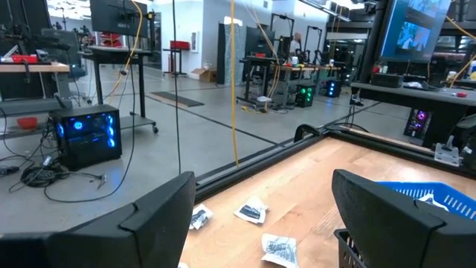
1. Does reaching the small white packet @ (278, 246) mean moving the hand left or right?
A: left
B: right
B: right
2. What's the depth of the small white packet @ (278, 246) in this frame?
A: 1099 millimetres
B: 2068 millimetres
C: 310 millimetres
D: 584 millimetres
C: 310 millimetres
3. Compute the up-down displacement of the small white packet @ (278, 246) from the gripper's pointing axis in the tool frame.
A: up 183 millimetres
B: down 183 millimetres
B: down 183 millimetres
